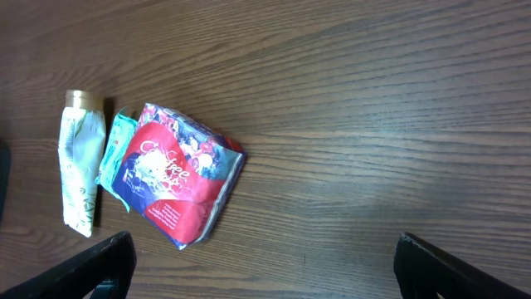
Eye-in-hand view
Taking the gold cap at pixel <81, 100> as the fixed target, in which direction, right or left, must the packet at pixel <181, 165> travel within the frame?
left
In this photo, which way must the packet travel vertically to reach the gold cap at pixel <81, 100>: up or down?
up
